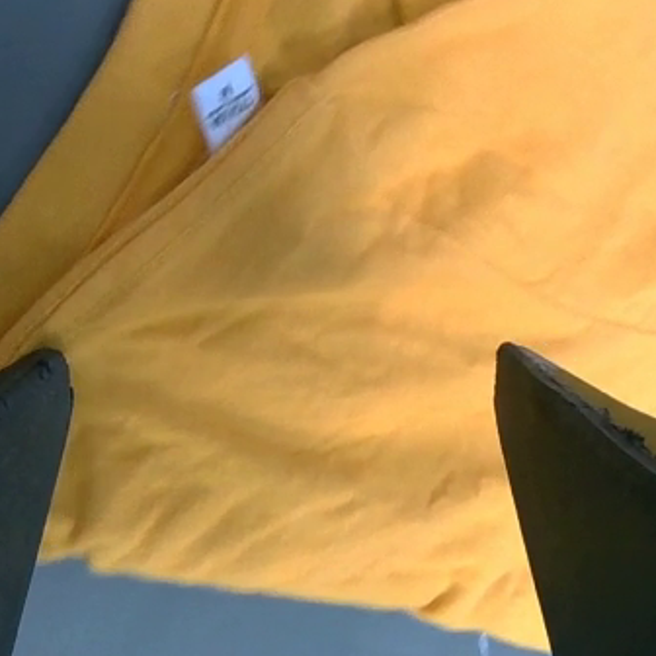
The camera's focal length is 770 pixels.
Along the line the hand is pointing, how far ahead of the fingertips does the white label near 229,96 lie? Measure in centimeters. Approx. 4.6 cm.
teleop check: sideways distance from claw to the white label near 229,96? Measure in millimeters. It's 10 mm left.
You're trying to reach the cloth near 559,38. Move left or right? My answer: right.
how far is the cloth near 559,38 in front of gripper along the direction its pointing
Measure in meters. 0.099 m.
